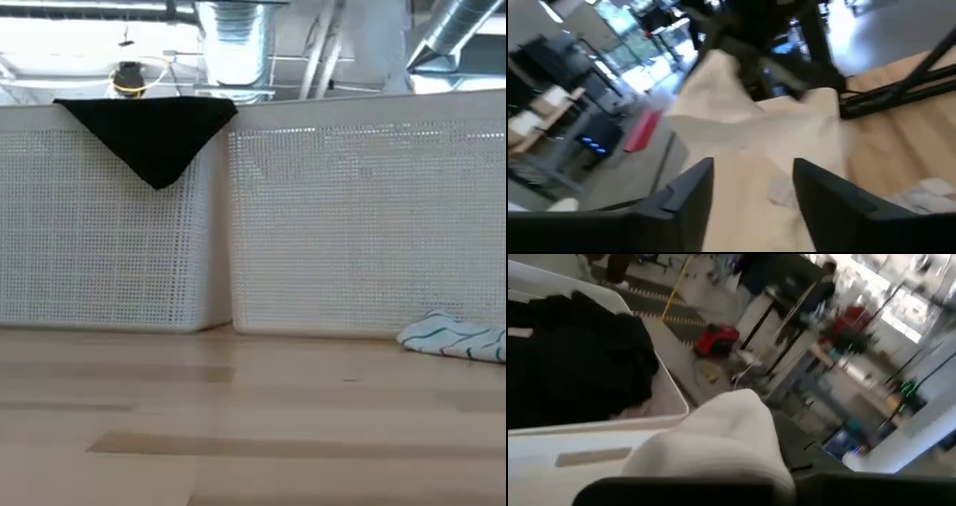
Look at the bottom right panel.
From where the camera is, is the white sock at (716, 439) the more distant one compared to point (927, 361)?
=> no
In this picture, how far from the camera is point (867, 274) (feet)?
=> around 12.0 feet
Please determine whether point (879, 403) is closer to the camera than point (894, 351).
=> yes
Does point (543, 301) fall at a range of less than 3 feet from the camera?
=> yes
